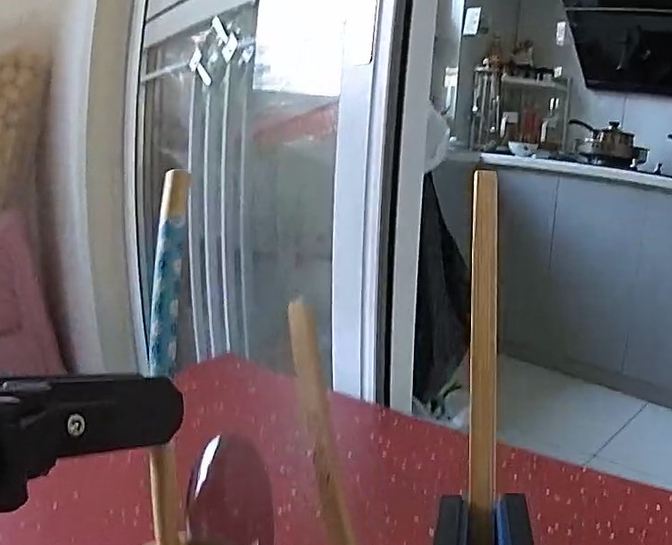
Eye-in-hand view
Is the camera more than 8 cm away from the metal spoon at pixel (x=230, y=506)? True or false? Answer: True.
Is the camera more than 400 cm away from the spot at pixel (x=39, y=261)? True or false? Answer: False.
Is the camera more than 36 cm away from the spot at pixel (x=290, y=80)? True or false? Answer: True.
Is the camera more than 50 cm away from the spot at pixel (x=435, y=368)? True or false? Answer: True.
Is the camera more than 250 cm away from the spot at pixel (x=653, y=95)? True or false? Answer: False.
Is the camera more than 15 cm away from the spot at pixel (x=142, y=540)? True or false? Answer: True.
